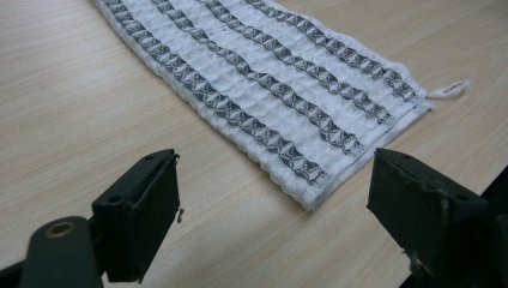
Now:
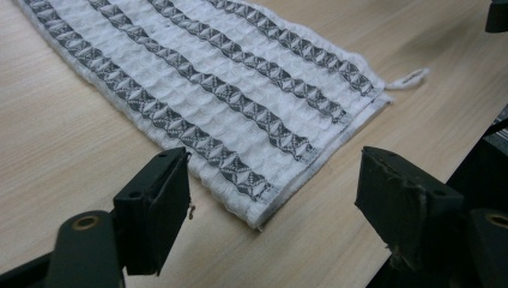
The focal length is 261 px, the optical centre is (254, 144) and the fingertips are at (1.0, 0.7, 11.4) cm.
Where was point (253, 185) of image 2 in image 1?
[307, 172]
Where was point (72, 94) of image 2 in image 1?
[142, 84]
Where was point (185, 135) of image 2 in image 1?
[244, 124]
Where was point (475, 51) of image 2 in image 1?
out of view
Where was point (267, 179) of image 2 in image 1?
[321, 167]
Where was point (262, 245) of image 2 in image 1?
[315, 226]
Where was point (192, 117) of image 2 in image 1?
[249, 109]
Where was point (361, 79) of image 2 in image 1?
[403, 86]
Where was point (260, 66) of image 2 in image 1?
[309, 69]
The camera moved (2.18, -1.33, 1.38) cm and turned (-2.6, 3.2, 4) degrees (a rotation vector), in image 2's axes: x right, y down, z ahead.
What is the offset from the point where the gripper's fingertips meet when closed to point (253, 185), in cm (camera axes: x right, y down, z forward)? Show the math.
Same point in image 1: (307, 172)
Lens distortion: small
Without the rotation = (307, 172) rotated by (2.6, -3.2, -4) degrees = (293, 157)
Parallax in x = 293 − 253 = 40 px
Pixels from centre = 293 − 254 = 39 px
Depth = (focal length × move right − pixels from centre × move ahead) / parallax = (261 × 2.18 − 39 × 1.38) / 40 = (568.98 − 53.82) / 40 = 515.16 / 40 = 12.9 cm
Right of the camera = (x − centre x) × depth / focal length = (253 − 254) × 12.9 / 261 = 0.0 cm
Down from the camera = (y − centre y) × depth / focal length = (185 − 144) × 12.9 / 261 = 2.0 cm
From the fingertips = (right, down, depth) − fingertips = (0.0, 2.0, 12.9) − (1.0, 0.7, 11.4) = (-1.0, 1.3, 1.5) cm
Would the fingertips close on that exact spot? maybe
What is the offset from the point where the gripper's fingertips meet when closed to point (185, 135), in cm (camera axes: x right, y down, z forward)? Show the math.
Same point in image 1: (244, 124)
Lens distortion: small
Without the rotation = (244, 124) rotated by (2.6, -3.2, -4) degrees = (227, 113)
Parallax in x = 227 − 185 = 42 px
Pixels from centre = 227 − 254 = -27 px
Depth = (focal length × move right − pixels from centre × move ahead) / parallax = (261 × 2.18 − (-27) × 1.38) / 42 = (568.98 − (-37.26)) / 42 = 606.24 / 42 = 14.4 cm
Right of the camera = (x − centre x) × depth / focal length = (185 − 254) × 14.4 / 261 = -3.8 cm
Down from the camera = (y − centre y) × depth / focal length = (135 − 144) × 14.4 / 261 = -0.5 cm
From the fingertips = (right, down, depth) − fingertips = (-3.8, -0.5, 14.4) − (1.0, 0.7, 11.4) = (-4.8, -1.2, 3.0) cm
Would the fingertips close on that exact spot? no
